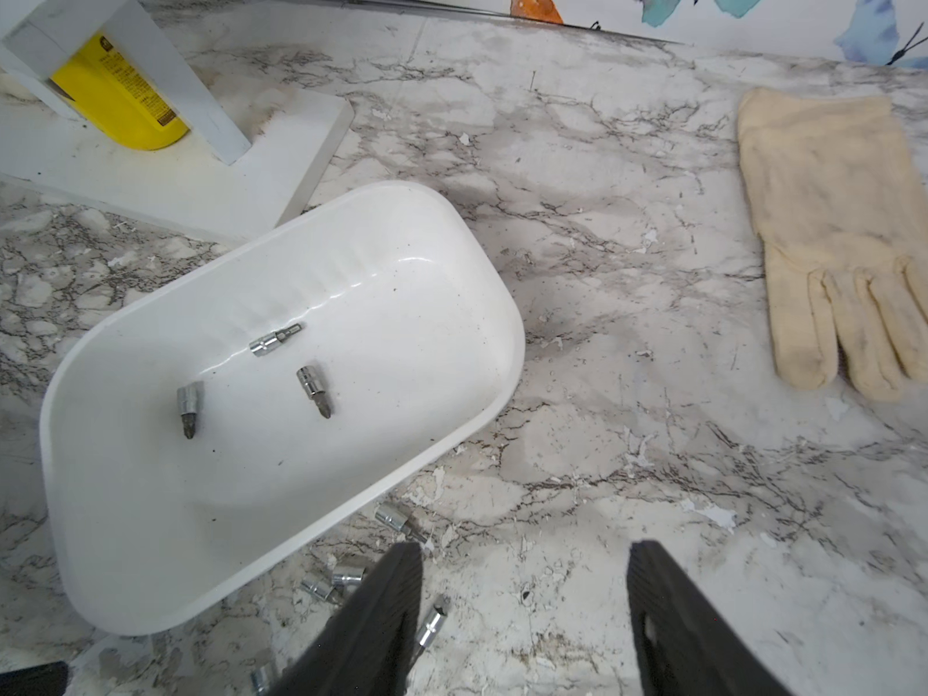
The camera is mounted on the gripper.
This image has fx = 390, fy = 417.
> What forward distance along the approach axis separates the fingertips from the yellow container at column 100, row 83?
256 millimeters
> How far ahead of your fingertips is the cream glove at column 865, row 283, counting only the way the gripper faces?
203 millimeters
> As the gripper's camera sees it, which way, up or down, to aim at the yellow container at column 100, row 83?
up
> If the gripper were to line up with the cream glove at column 865, row 283, would it shift left or right?
right
